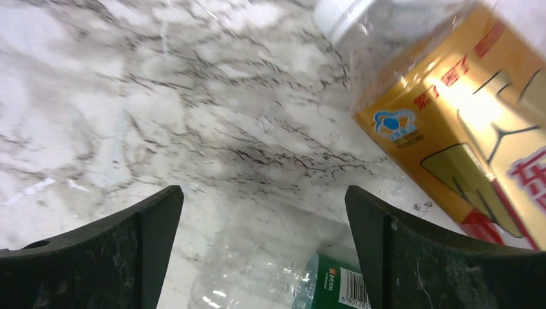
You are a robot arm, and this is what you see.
1. The marble near [183, 93] is fixed. To meet it, should the white bottle cap near [336, 14] go farther from the camera or closer to the camera? Reply with one of those two words.
farther
2. Gripper to the right of the marble near [183, 93]?
Yes
3. Judging by the picture, is the gripper right of the white bottle cap near [336, 14] or left of it?
left
4. From the white bottle cap near [336, 14], which vertical direction in the image leads to the marble near [183, 93]? Say up or down.
down
